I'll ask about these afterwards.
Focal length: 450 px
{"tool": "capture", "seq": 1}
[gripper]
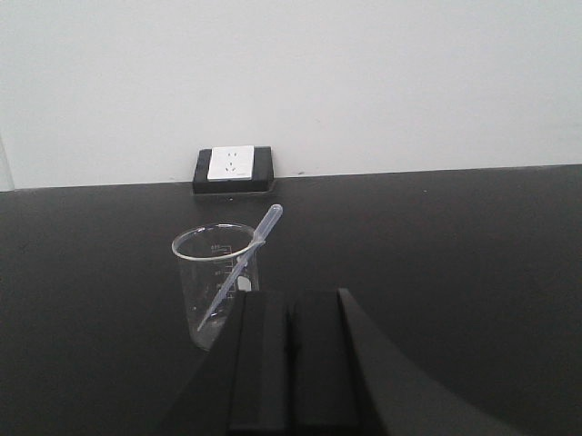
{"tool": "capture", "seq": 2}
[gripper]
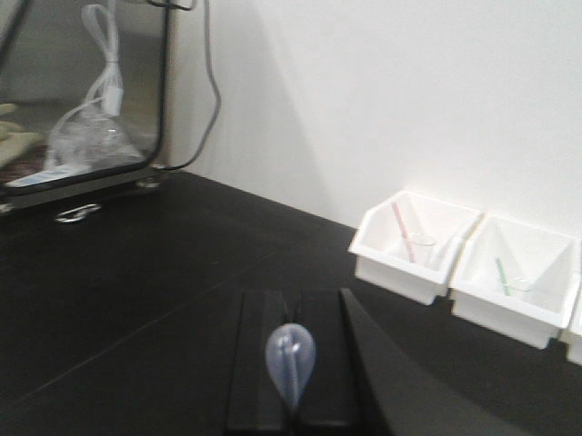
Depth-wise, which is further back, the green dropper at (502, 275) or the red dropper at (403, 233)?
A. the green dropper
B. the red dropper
B.
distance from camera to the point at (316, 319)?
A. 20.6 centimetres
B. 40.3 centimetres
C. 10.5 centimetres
C.
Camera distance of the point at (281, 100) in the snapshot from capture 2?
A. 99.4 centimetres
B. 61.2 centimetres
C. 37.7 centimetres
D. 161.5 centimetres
A.
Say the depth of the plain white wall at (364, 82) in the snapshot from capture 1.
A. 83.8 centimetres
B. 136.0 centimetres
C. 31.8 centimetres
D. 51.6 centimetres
A.
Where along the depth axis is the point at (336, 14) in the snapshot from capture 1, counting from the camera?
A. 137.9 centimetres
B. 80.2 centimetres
B.
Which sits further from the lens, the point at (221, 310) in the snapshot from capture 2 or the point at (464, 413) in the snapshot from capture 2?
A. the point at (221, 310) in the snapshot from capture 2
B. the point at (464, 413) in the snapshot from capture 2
A.
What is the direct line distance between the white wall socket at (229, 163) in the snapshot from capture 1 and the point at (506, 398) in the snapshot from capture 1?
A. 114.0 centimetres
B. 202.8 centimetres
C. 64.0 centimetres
C.
